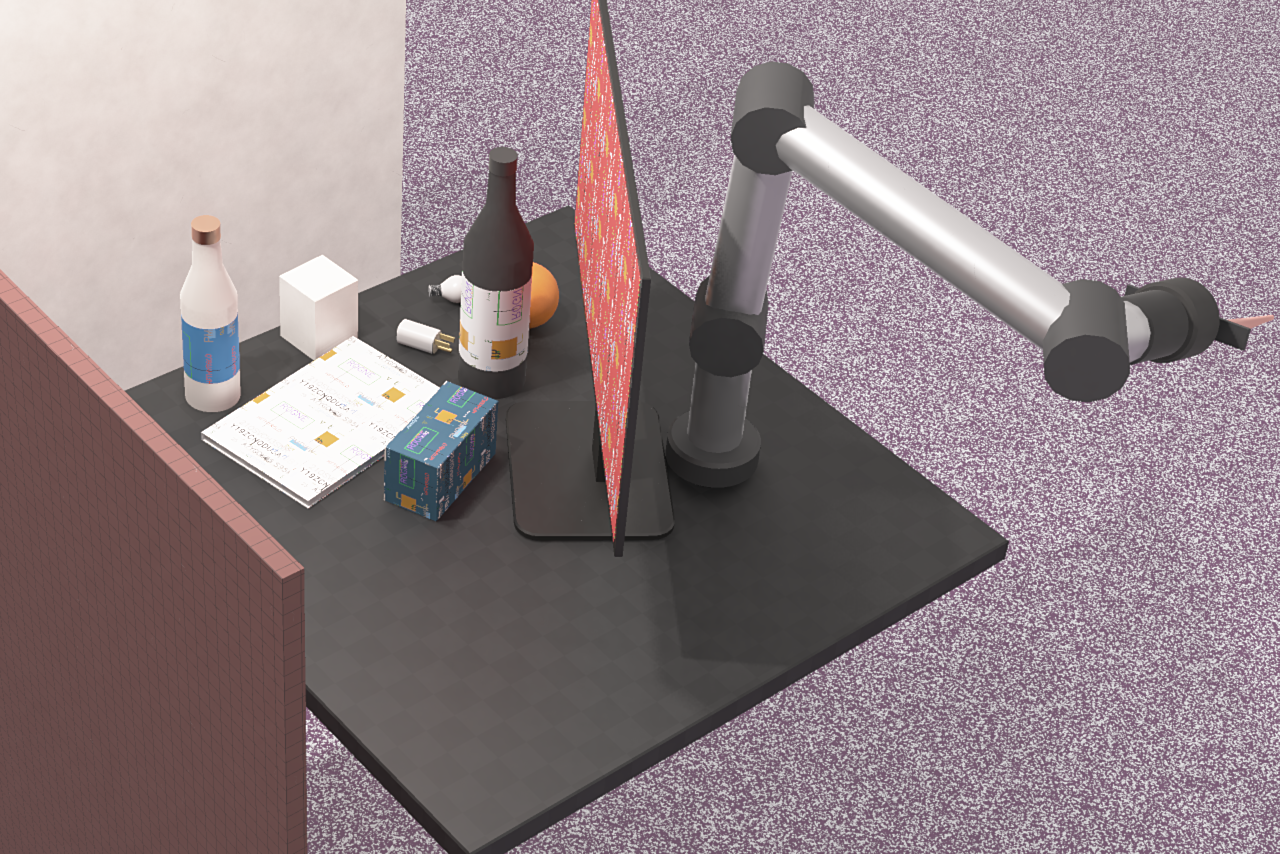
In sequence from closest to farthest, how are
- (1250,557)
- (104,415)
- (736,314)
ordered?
1. (104,415)
2. (736,314)
3. (1250,557)

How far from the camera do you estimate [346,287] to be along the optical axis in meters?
2.739

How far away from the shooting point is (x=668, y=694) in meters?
2.416

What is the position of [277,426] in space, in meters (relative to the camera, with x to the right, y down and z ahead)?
(-0.391, -0.001, 2.659)

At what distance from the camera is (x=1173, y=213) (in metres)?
4.678

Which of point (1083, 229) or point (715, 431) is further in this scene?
point (1083, 229)

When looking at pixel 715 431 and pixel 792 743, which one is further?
pixel 792 743

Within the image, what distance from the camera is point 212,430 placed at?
264.5 cm

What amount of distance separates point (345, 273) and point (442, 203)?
1775 millimetres

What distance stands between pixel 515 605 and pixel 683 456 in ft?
0.892

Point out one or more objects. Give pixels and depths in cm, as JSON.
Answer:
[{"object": "book", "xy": [323, 421], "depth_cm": 267.1}, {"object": "bulb", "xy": [448, 289], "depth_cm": 285.0}]

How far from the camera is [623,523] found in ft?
7.687

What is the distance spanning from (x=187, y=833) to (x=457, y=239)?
7.688 feet

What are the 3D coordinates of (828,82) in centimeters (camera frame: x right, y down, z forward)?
(37.8, -69.1, 493.7)

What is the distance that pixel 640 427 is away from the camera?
2.708 metres

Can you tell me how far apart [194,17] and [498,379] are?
62.3 cm

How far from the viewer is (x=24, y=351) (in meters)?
2.057

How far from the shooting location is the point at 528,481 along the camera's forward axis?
2625 millimetres
